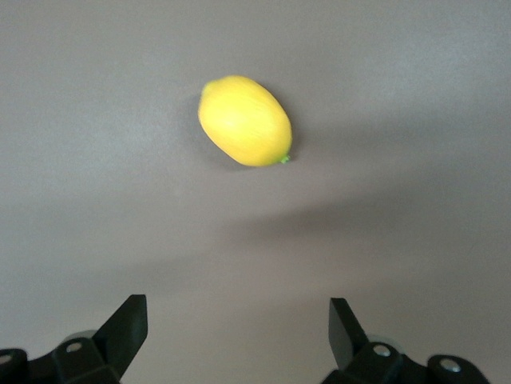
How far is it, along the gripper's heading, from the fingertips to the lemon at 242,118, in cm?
about 8.8 cm

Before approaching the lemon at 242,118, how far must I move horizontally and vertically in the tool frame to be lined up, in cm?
left by 0.2 cm and up by 11.5 cm

